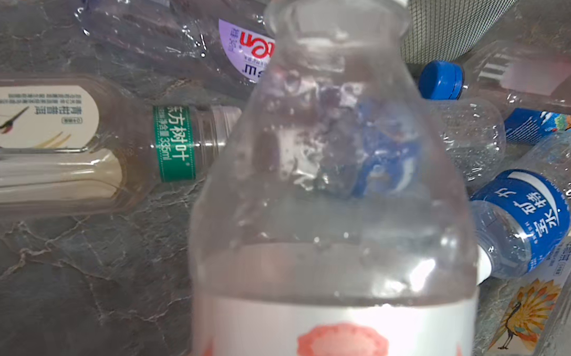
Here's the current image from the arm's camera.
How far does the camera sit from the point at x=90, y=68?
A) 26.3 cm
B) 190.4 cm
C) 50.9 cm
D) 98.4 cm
A

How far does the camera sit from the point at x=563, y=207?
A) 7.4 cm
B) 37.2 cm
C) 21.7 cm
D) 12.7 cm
C

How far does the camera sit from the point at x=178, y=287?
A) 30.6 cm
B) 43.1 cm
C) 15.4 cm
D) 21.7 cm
D

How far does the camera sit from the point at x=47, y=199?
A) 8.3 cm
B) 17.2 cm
B

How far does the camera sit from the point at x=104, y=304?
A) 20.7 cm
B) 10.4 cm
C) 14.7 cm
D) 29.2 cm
A

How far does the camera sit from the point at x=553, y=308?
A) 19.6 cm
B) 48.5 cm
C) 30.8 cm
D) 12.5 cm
A

